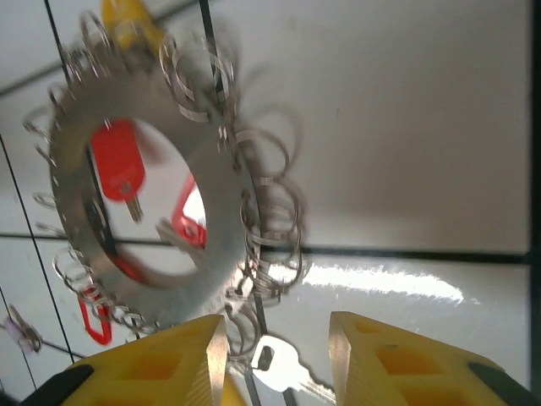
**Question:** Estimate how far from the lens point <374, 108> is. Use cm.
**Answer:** 10.5cm

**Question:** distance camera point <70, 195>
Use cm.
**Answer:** 20.0cm

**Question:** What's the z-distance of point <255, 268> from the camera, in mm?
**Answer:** 145mm

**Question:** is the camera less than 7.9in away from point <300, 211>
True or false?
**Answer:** True

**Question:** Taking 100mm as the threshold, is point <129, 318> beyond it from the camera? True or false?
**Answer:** True

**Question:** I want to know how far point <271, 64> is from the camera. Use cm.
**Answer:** 11.8cm

